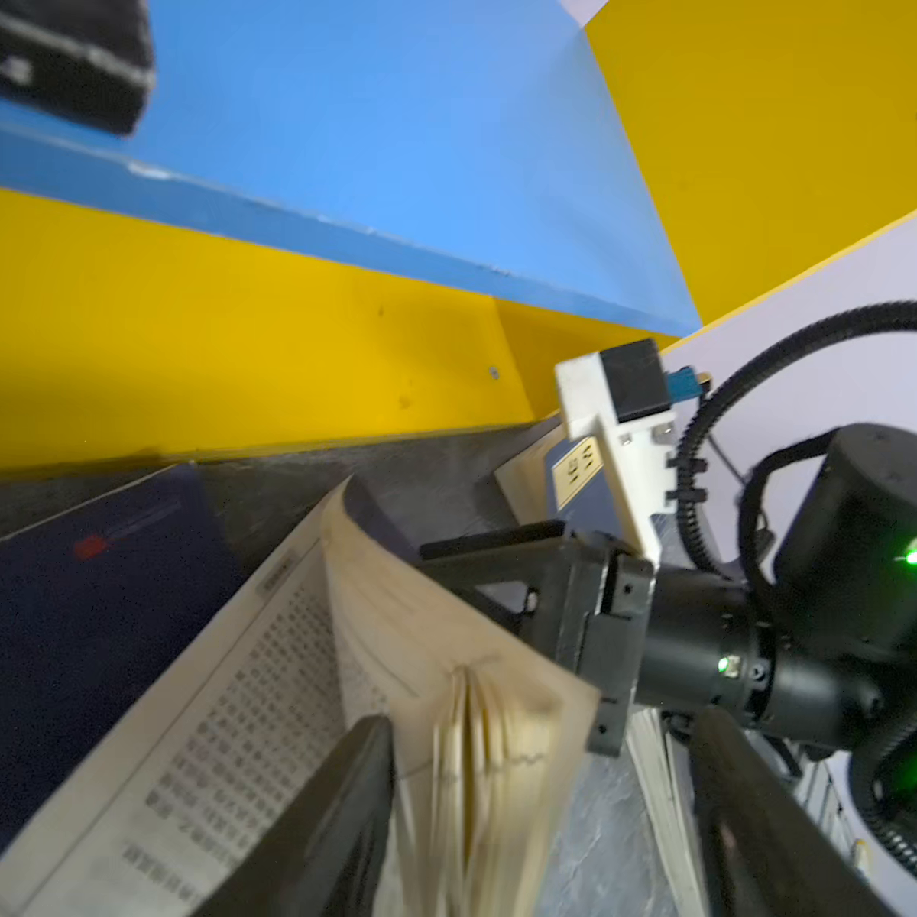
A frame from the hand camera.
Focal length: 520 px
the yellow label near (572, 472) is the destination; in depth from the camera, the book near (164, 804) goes farther
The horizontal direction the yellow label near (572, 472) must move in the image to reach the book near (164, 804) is left.
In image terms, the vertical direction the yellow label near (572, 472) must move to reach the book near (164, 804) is down.
